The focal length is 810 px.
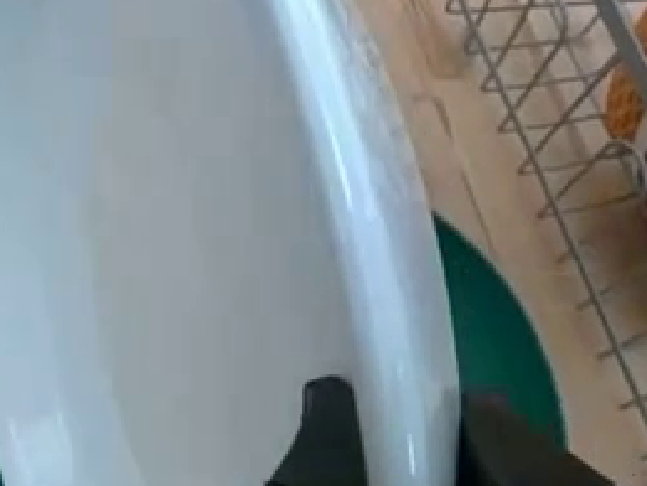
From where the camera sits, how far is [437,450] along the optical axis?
0.259 feet

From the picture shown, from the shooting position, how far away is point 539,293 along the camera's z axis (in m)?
0.436

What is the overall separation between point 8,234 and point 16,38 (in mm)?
47

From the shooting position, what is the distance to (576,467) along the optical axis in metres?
0.077

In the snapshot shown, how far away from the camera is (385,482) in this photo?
0.238 feet

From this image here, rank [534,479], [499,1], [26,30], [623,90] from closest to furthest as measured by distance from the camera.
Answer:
[534,479]
[26,30]
[623,90]
[499,1]

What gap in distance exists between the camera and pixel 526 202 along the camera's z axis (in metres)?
0.461

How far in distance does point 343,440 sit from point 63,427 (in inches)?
5.35

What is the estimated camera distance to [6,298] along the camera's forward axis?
0.669ft

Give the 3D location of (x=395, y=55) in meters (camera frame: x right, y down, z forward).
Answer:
(0.043, -0.109, 0.478)

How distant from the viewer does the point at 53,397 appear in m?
0.201

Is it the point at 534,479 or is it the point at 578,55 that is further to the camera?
the point at 578,55

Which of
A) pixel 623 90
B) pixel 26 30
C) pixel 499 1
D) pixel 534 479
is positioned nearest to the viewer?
pixel 534 479

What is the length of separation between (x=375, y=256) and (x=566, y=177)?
0.429 m

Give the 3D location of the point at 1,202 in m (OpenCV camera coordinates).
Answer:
(-0.078, -0.010, 0.200)

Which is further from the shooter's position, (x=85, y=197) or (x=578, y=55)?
(x=578, y=55)

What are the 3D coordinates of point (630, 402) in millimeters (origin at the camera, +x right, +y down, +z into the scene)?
(164, 85, 416)

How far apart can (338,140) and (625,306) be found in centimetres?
41.0

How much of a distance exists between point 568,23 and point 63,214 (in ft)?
1.423

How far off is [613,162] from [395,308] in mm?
456

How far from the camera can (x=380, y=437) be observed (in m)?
0.074

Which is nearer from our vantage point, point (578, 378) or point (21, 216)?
point (21, 216)

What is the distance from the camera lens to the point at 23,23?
0.186 metres
